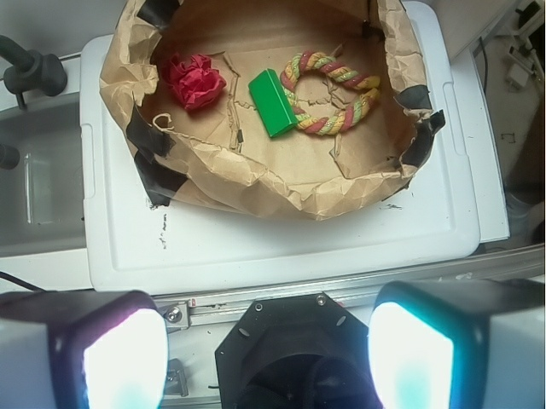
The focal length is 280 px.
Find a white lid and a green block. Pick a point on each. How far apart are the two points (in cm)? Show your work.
White lid: at (281, 248), depth ≈ 27.5 cm
Green block: at (270, 102), depth ≈ 27.3 cm
Difference across the image ≈ 14.3 cm
Depth difference = 27.5 − 27.3 = 0.2 cm
Straight-line distance = √(difference across the image² + depth difference²) = √(14.3² + 0.2²) = 14.3 cm
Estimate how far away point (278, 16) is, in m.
0.28
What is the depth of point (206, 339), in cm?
27.7
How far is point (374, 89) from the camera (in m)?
0.27
